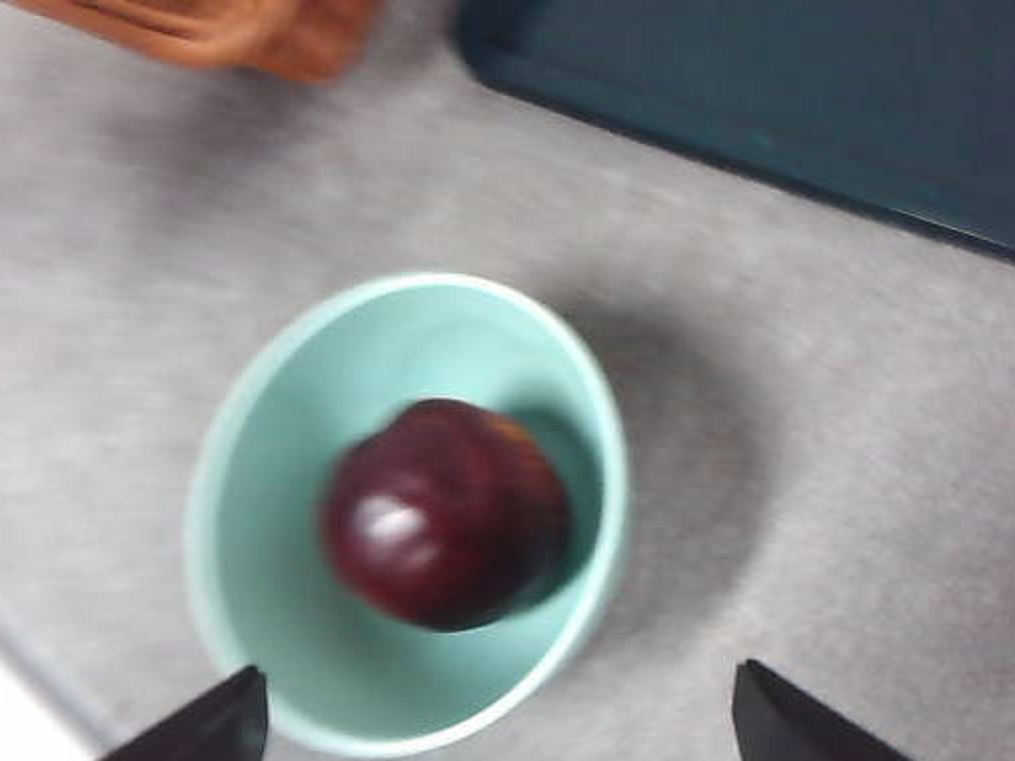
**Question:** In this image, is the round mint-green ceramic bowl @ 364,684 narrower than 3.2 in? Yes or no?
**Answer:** No

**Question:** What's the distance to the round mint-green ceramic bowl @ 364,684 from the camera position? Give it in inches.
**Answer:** 9.5 in

